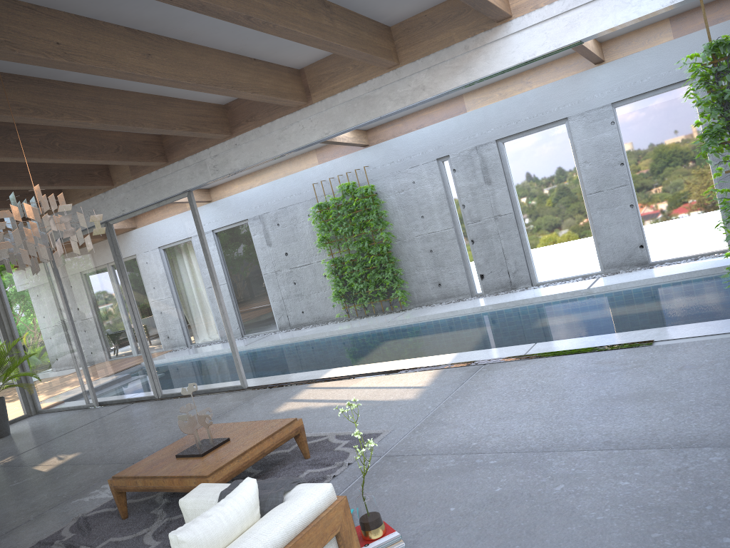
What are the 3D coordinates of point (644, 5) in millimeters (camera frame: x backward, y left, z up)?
(-5088, -2252, 2160)

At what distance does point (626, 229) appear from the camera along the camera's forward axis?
9.52m

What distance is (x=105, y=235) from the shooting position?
9.39 meters

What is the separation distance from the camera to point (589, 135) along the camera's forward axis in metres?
9.53

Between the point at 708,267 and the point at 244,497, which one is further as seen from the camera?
the point at 708,267

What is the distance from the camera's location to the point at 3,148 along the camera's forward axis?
6432mm

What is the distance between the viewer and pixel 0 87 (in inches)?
209

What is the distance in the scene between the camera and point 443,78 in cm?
607

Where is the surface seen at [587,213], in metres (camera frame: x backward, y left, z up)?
(-9.84, -3.46, 0.94)

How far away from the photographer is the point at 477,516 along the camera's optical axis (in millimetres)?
3429

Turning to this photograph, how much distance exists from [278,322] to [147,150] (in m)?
6.18

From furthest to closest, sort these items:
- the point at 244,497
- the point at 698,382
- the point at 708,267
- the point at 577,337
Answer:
1. the point at 708,267
2. the point at 577,337
3. the point at 698,382
4. the point at 244,497

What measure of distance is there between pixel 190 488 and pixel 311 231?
8581mm

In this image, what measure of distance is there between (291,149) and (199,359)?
3.47m

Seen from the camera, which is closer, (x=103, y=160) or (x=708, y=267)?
(x=103, y=160)

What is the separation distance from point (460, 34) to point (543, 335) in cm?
346

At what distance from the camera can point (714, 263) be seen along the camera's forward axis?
8381 millimetres

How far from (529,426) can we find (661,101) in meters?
6.49

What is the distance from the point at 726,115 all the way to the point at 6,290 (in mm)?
10960

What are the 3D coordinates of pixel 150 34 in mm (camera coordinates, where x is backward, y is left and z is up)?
(-5214, 1767, 1973)

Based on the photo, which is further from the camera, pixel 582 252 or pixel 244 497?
pixel 582 252

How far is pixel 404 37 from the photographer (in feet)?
20.3

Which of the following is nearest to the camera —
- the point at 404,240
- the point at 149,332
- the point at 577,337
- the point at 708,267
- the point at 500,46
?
the point at 500,46
